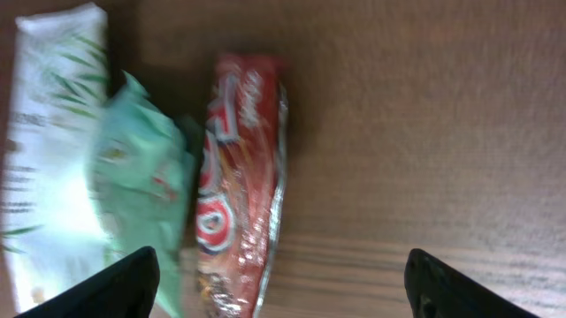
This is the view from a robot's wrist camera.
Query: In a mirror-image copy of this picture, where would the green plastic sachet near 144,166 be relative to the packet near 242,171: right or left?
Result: Right.
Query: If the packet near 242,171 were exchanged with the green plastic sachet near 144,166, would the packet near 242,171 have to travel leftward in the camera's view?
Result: Yes.
